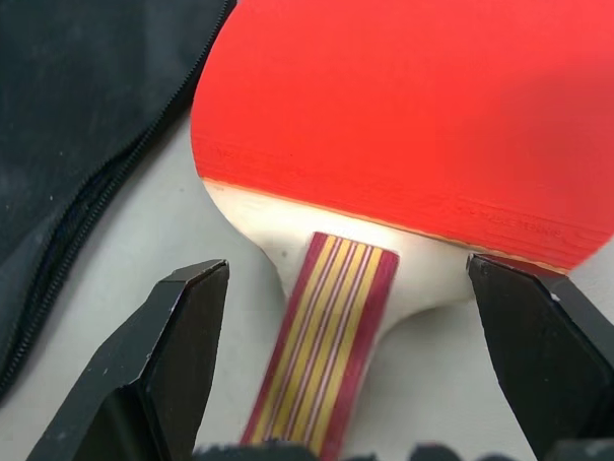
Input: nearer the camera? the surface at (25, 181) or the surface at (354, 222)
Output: Going with the surface at (354, 222).
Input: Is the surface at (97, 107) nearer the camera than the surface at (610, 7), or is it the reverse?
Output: The surface at (610, 7), I think.
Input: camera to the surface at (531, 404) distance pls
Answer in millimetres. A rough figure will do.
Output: Estimated at 77 mm.
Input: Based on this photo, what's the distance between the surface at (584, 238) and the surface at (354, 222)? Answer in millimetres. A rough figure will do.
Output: approx 57 mm
